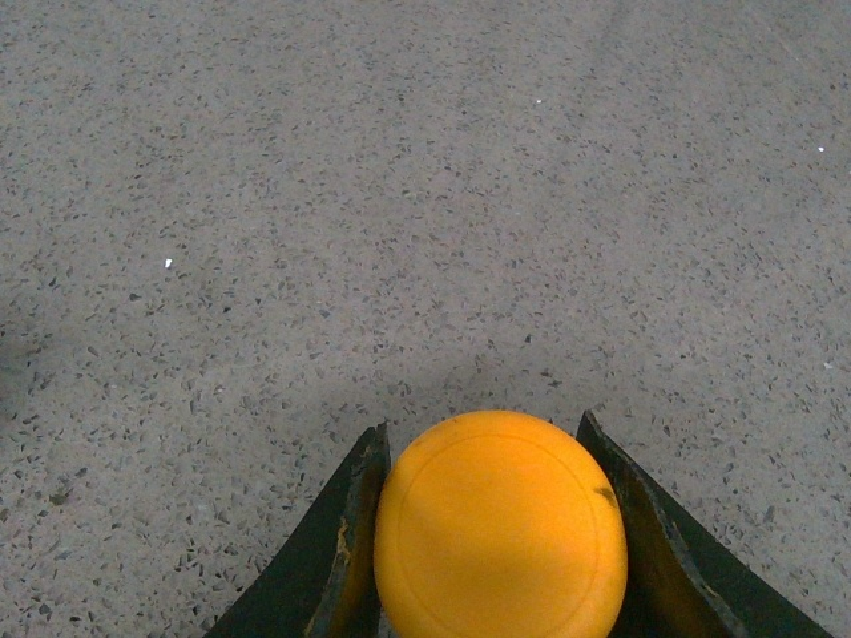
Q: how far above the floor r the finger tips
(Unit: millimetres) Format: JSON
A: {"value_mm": 56}
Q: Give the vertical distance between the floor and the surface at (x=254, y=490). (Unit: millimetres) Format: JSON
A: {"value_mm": 0}
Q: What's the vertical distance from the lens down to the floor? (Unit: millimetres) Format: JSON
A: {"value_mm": 153}
